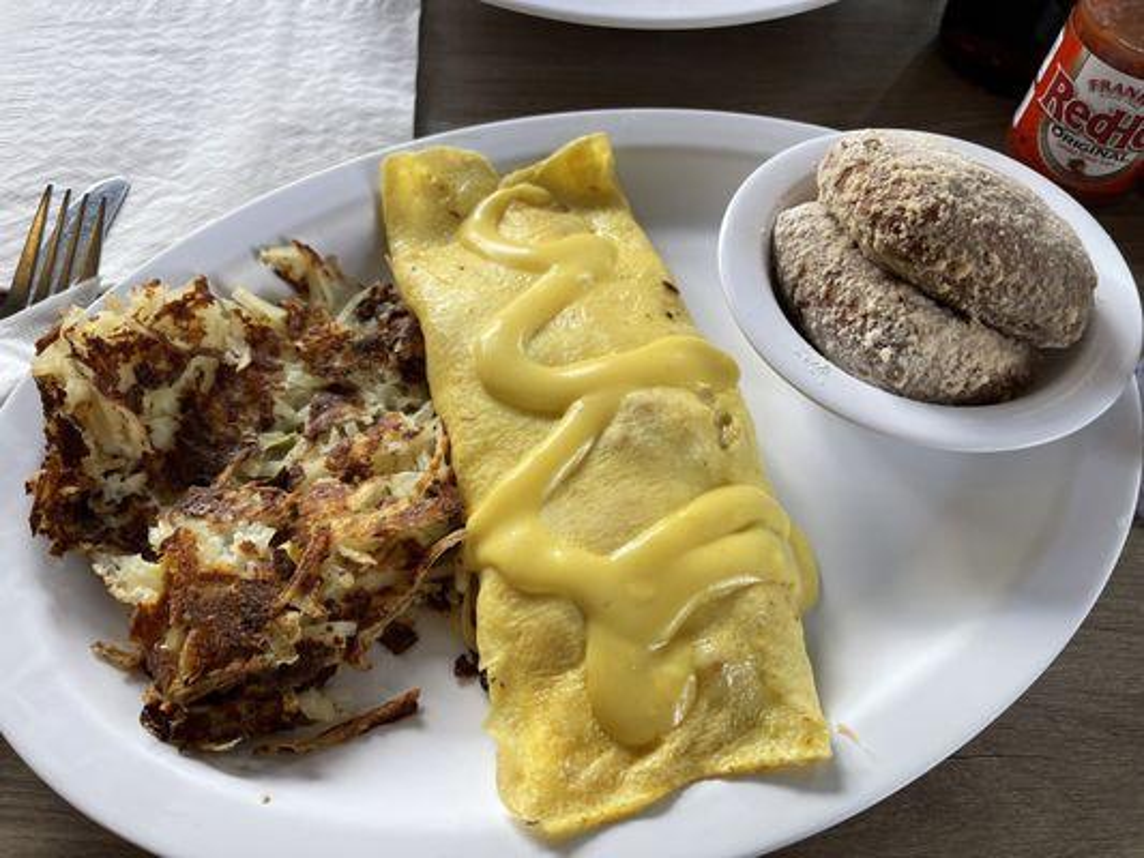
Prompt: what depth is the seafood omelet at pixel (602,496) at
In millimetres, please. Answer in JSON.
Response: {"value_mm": 417}

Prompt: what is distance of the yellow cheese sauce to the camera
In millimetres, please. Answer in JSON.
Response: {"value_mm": 404}

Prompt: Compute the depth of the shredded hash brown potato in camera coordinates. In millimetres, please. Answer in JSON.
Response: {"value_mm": 423}

